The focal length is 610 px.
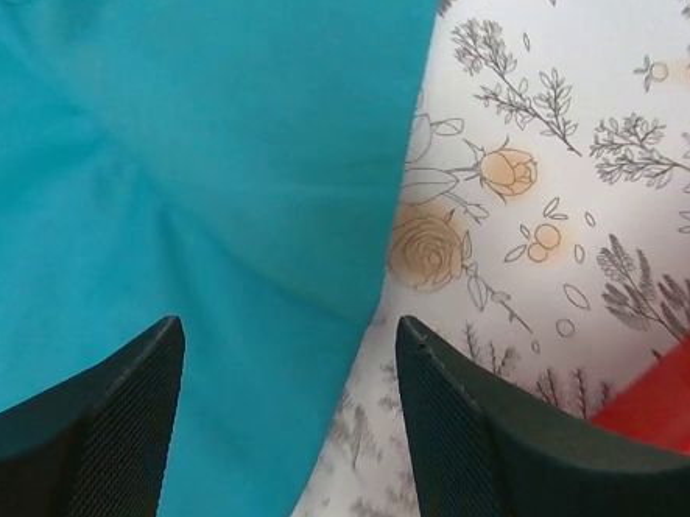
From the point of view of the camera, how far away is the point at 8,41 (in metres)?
0.216

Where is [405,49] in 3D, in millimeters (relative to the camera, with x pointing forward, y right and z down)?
(212, 21, -72)

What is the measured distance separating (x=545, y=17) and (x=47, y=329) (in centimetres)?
21.1

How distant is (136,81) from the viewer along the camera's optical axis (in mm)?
213

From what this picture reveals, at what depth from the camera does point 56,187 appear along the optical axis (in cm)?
22.0

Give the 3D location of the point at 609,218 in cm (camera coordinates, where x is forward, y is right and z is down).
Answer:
(21.4, 8.9, -1.3)

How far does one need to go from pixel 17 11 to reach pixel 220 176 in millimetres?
99

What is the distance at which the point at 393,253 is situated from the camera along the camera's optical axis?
0.721 feet

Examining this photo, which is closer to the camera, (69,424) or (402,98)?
(69,424)

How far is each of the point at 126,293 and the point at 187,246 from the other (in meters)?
0.029

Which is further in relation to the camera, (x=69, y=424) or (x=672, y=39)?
(x=672, y=39)

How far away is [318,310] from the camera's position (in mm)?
219

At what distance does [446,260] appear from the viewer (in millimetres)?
219

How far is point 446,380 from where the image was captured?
10.4 cm

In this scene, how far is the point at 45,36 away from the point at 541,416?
213mm

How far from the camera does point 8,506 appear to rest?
5.8cm

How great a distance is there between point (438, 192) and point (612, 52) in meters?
0.073

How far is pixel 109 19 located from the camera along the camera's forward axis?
21.1 cm

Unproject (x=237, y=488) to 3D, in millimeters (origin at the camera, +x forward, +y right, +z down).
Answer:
(226, -40, 86)

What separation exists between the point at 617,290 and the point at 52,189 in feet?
0.674
